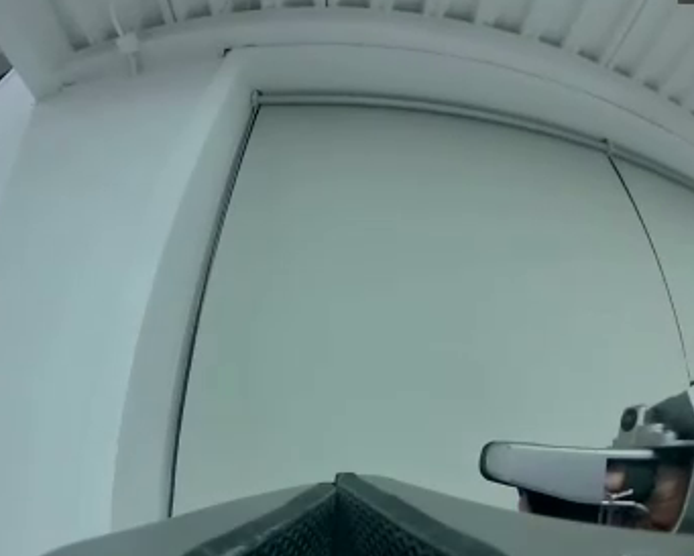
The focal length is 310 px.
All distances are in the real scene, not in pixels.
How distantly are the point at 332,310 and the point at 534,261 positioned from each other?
649 mm

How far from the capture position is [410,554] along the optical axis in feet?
0.175

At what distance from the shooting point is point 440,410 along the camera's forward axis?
680 millimetres

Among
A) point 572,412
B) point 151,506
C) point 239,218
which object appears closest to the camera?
point 151,506

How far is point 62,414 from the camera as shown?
458 mm

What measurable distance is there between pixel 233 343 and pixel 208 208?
1.336 feet

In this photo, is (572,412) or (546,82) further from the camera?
(546,82)

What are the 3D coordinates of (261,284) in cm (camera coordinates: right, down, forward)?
(-23.4, 1.4, 82.6)

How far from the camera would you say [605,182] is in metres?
1.125

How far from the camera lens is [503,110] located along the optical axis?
121.9cm

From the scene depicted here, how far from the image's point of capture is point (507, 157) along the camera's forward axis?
1121 millimetres

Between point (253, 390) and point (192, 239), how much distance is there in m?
0.429

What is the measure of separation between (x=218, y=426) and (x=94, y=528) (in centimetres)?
35.3

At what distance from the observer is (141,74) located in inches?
42.68

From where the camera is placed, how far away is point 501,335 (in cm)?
77.8

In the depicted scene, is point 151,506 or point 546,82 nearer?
point 151,506

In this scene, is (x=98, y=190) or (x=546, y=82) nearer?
(x=98, y=190)

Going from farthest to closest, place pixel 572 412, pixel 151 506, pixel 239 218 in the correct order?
pixel 239 218 > pixel 572 412 > pixel 151 506

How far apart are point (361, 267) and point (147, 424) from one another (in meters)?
0.659

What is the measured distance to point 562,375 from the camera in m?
0.728

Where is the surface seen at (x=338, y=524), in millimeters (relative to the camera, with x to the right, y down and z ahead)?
(-2, 80, 80)

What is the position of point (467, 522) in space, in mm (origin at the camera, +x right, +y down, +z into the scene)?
(30, 58, 58)

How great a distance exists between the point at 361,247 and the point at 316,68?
822 millimetres
